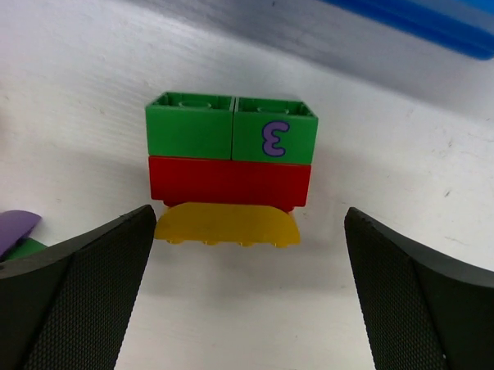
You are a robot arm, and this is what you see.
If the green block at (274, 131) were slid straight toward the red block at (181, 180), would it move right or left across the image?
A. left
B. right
A.
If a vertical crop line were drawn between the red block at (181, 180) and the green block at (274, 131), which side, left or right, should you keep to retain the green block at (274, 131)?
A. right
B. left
A.
